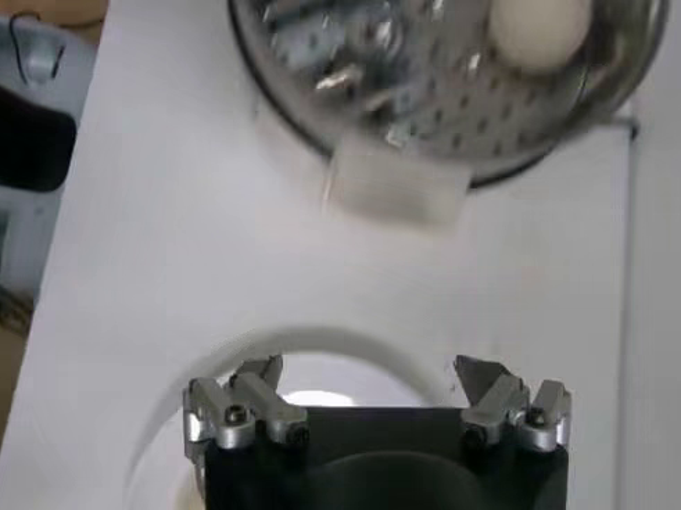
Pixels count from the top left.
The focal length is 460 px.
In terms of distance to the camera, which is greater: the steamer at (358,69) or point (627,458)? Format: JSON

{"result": "point (627,458)"}

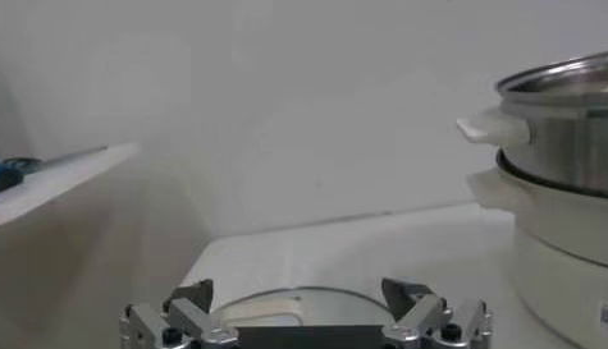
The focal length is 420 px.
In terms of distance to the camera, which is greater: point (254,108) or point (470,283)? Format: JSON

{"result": "point (254,108)"}

